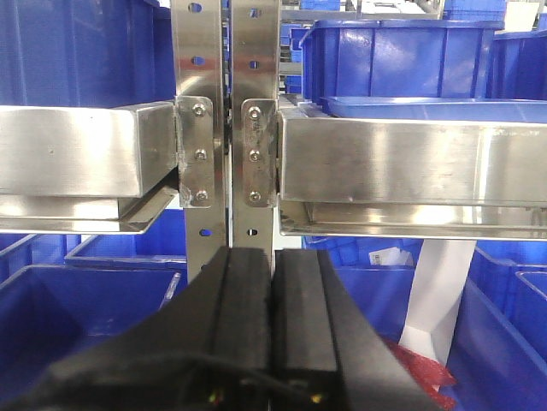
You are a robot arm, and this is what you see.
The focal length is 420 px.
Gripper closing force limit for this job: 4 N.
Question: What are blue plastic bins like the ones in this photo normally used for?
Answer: Storing and carrying items

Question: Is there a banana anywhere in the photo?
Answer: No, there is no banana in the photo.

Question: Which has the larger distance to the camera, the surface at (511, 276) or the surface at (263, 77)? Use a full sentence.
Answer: Between the surface at (511, 276) and the surface at (263, 77), the greater distance from the camera belongs to the surface at (511, 276).

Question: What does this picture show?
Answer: A robot's dark gripper points toward a metal rack with perforated uprights and shiny metal shelves, with blue plastic bins around and behind it.

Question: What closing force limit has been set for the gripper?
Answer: 4 N

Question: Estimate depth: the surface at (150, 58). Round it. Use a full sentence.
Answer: The surface at (150, 58) lies at roughly 75 cm from the camera.

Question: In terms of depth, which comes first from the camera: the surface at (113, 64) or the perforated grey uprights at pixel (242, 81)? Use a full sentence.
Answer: Between the surface at (113, 64) and the perforated grey uprights at pixel (242, 81), the one more in the foreground is the perforated grey uprights at pixel (242, 81).

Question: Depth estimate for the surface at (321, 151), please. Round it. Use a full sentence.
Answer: Looking through the camera, the surface at (321, 151) is about 32 cm away.

